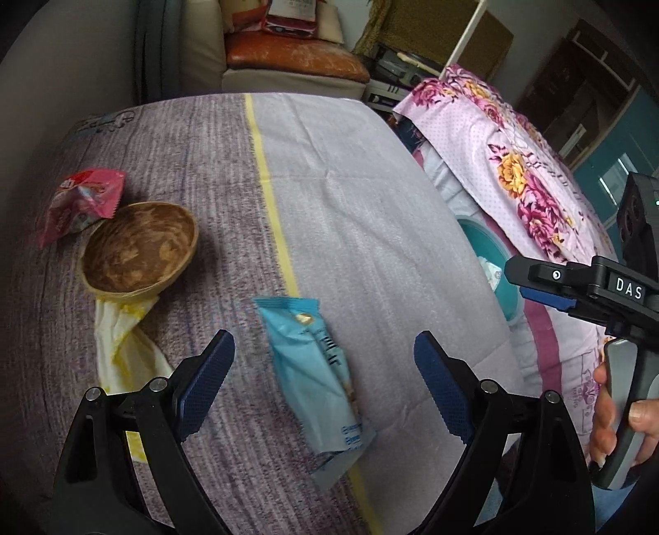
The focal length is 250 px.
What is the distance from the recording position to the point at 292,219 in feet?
0.784

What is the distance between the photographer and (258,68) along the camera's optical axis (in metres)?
0.743

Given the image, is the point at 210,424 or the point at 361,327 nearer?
the point at 210,424

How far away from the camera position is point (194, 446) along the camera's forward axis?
12.7 cm

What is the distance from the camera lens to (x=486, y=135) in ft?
1.597

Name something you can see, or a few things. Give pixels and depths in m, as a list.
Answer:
- light blue wrapper [317, 370]: 0.146 m
- tabletop [354, 230]: 0.253 m
- wooden bowl [137, 246]: 0.179 m

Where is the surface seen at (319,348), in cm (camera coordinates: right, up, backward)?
(-0.2, -4.9, -15.0)

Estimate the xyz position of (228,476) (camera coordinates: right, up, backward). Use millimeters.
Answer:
(-66, -146, -123)

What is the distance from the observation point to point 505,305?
42.7 cm

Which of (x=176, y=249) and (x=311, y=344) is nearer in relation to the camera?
(x=311, y=344)

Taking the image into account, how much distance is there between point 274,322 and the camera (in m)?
0.153

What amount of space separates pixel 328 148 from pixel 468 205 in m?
0.466

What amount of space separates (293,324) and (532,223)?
0.561 metres

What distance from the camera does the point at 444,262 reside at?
0.902 ft

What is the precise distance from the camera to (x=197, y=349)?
16.2 cm

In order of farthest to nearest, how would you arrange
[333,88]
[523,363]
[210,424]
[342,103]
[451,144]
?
[333,88], [451,144], [523,363], [342,103], [210,424]

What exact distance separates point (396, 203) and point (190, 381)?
0.288m

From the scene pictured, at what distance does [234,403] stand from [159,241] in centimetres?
14.6
